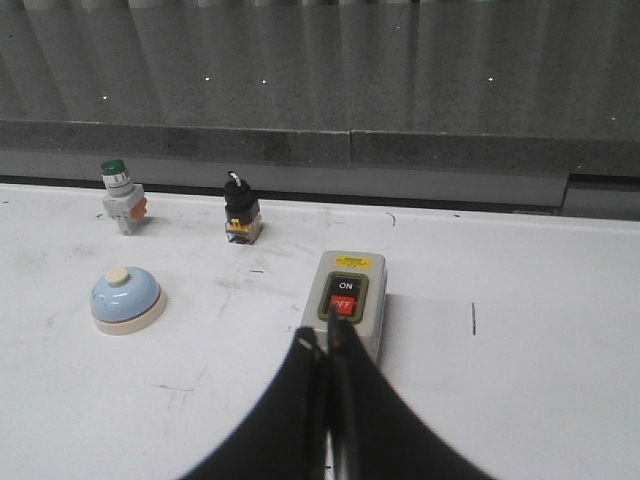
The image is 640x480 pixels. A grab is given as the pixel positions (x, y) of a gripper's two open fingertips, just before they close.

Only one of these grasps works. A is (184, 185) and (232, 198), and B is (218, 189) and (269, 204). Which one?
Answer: B

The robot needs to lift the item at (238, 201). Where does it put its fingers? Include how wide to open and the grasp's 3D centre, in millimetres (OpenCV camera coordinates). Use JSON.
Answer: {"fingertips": [[218, 194], [261, 205]], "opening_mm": 53, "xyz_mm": [-80, -30, 508]}

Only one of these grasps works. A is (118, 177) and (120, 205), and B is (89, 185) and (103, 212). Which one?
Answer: A

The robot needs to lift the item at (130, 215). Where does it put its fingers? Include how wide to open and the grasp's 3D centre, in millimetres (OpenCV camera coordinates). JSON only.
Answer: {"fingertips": [[87, 204], [155, 179]], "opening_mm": 76, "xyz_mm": [-209, -40, 533]}

